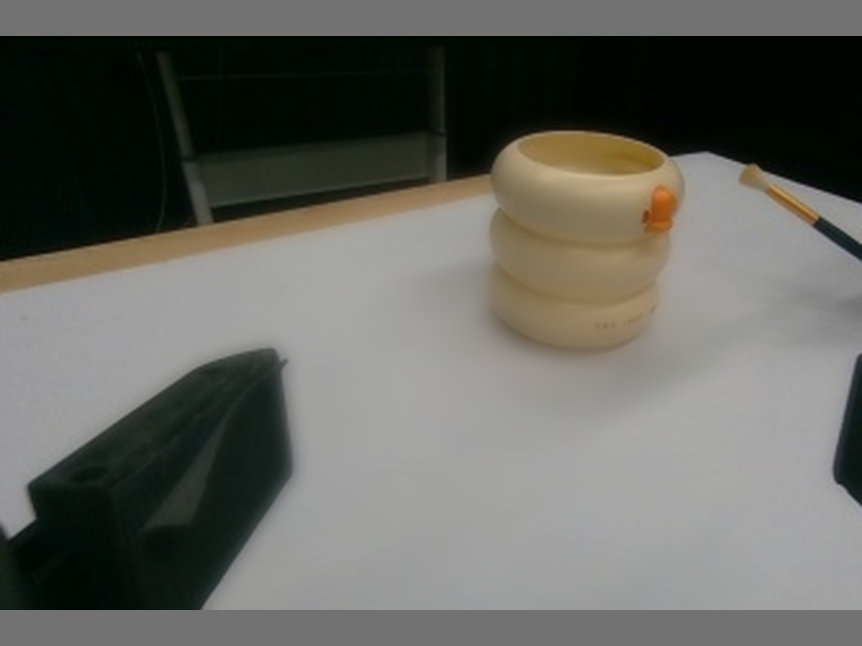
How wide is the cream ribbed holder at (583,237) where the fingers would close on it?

To grasp the cream ribbed holder at (583,237), the gripper must open about 9.6 centimeters.

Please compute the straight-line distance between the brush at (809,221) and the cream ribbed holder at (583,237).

The actual distance between the brush at (809,221) and the cream ribbed holder at (583,237) is close to 16.3 centimeters.

